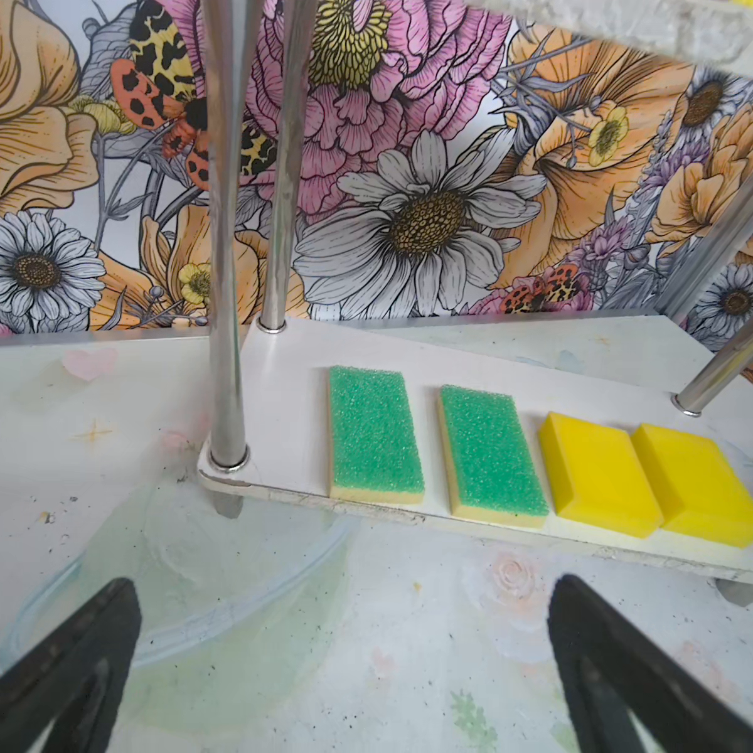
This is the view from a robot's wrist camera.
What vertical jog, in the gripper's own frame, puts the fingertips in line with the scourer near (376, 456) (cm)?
down 11.0 centimeters
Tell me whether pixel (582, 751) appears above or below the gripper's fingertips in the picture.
below
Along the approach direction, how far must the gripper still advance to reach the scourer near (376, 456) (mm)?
189 millimeters
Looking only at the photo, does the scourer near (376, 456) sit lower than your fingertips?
no
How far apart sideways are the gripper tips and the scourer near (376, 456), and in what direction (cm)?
right 2.5 centimeters
